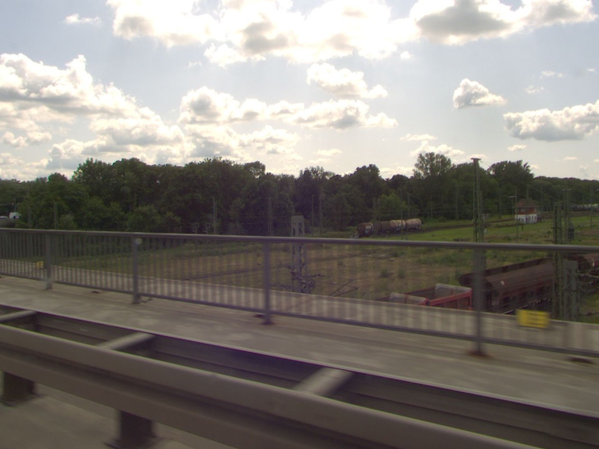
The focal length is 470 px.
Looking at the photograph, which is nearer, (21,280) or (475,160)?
(21,280)

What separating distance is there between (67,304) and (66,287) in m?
1.50

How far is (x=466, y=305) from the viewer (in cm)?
3363

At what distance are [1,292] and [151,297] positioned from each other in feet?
9.85

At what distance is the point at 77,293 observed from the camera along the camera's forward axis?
7.56m

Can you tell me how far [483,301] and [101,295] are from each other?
1299 inches

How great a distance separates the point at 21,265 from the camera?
851 cm

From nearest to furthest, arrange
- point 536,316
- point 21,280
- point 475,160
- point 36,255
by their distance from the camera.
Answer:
point 36,255 < point 21,280 < point 536,316 < point 475,160

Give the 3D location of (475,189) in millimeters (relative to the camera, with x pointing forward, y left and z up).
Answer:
(55155, -20567, 3905)

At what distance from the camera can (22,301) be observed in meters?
6.88

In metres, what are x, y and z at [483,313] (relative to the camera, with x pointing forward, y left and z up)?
(35.95, -13.88, -6.42)

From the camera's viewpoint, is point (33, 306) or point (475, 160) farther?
point (475, 160)

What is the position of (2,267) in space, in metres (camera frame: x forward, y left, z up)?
(9.02, 5.89, -0.82)

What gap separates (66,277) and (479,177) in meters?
52.8

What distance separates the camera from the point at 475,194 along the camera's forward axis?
55.2 m

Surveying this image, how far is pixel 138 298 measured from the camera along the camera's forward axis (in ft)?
22.0

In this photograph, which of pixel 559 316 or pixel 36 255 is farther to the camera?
pixel 559 316

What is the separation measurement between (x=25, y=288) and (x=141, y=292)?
278 cm

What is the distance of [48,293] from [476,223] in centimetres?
5334

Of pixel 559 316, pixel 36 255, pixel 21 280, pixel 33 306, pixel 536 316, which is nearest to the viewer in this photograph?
pixel 33 306

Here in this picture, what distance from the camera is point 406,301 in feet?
105

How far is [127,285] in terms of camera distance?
811cm

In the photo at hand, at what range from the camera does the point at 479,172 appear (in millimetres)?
54818
